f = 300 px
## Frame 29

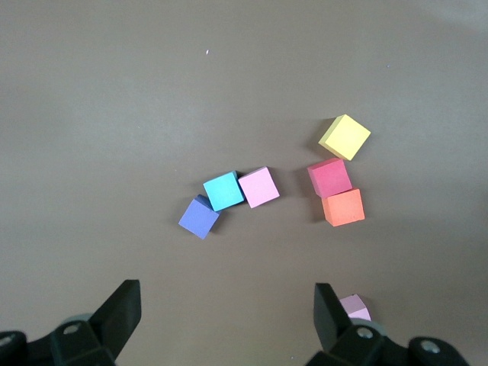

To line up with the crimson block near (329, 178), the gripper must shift right.
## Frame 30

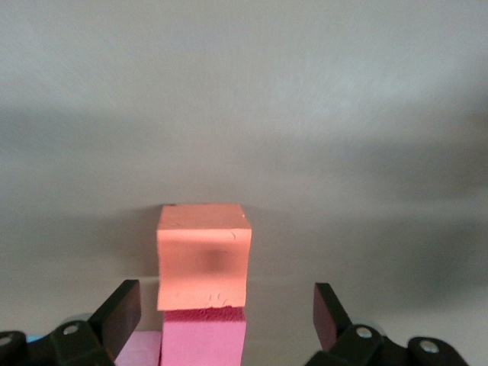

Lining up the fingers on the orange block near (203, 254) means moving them 1.8 cm left and 1.4 cm up.
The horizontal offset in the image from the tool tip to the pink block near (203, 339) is 2.1 cm left.
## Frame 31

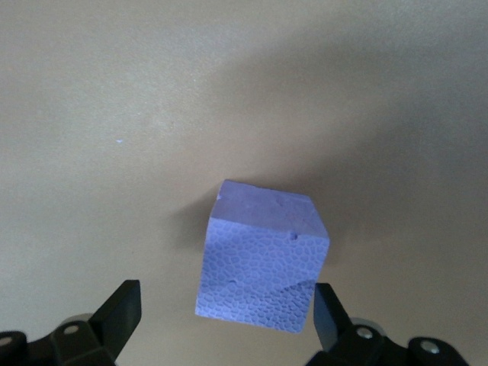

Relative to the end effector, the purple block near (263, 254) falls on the right.
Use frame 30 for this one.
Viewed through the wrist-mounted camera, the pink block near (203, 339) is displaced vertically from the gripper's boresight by 5.4 cm down.
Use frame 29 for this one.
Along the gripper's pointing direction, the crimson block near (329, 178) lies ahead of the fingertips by 39.6 cm.
